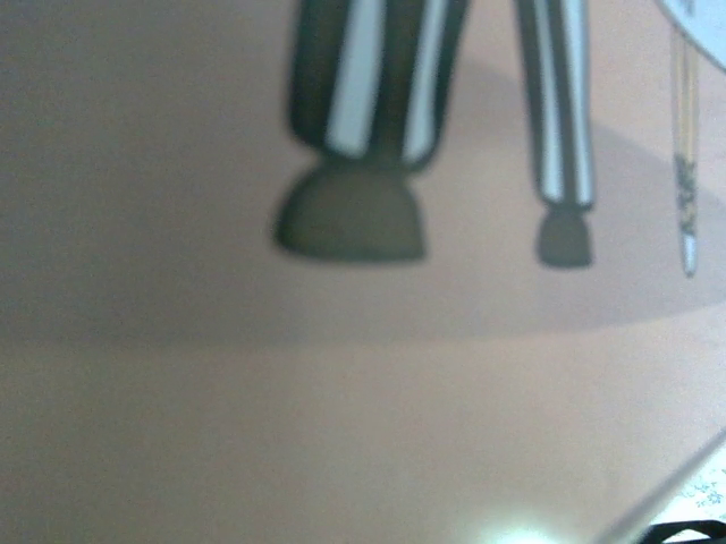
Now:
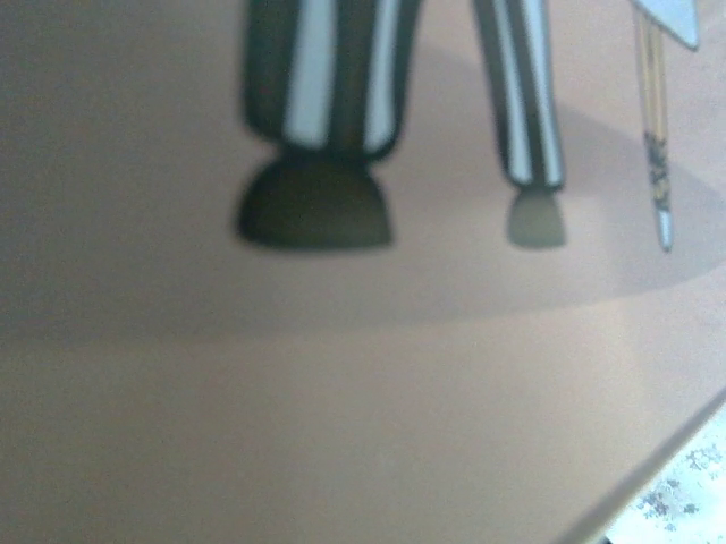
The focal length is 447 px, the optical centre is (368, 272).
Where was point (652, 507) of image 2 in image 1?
out of view
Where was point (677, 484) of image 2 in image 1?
out of view
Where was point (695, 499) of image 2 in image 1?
out of view
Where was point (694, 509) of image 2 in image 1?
out of view
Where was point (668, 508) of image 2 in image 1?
out of view
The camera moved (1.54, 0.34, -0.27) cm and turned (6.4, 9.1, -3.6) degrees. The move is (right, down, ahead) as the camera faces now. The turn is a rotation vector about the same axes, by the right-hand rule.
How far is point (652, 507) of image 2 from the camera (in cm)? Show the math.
In image 1: out of view, so can't triangulate
Estimated depth ≈ 52.1 cm
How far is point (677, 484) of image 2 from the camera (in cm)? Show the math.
In image 1: out of view, so can't triangulate
Estimated depth ≈ 51.5 cm
